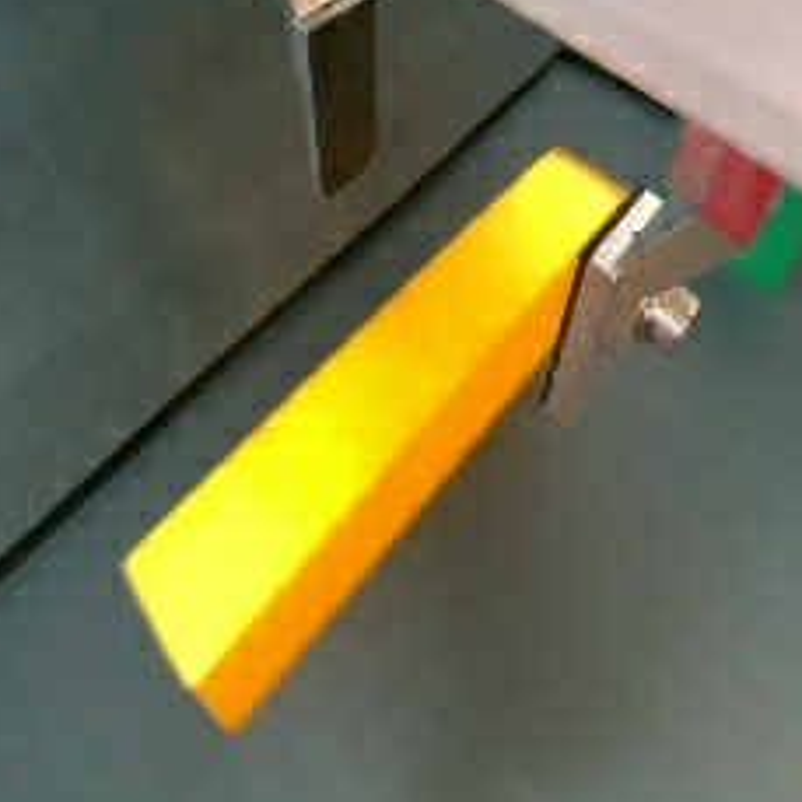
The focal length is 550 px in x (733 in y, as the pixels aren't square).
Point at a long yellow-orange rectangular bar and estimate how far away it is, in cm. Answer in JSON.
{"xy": [239, 583], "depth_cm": 14.7}
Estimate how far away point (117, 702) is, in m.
0.169
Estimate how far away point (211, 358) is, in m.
0.222
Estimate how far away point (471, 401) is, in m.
0.189
